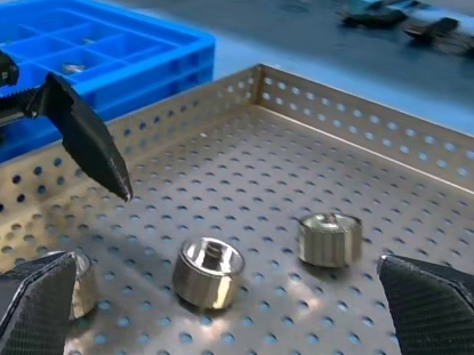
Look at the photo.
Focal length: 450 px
1. How wide must the gripper open to fit around the metal roller seen at [209, 265]?
3.2 cm
2. What's the depth to the metal roller seen at [209, 265]?
23.0 cm
